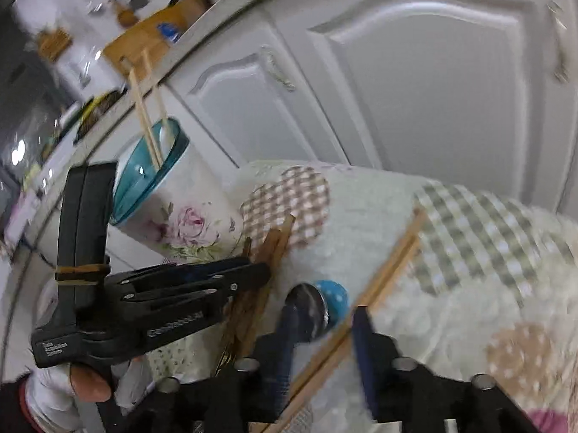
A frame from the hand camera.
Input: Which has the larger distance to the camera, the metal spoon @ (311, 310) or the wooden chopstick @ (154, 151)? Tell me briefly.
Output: The wooden chopstick, by depth.
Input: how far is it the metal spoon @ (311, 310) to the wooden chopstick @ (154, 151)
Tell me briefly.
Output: 246 millimetres or so.
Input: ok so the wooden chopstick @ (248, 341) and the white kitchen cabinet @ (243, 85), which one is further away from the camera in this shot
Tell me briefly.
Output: I think the white kitchen cabinet.
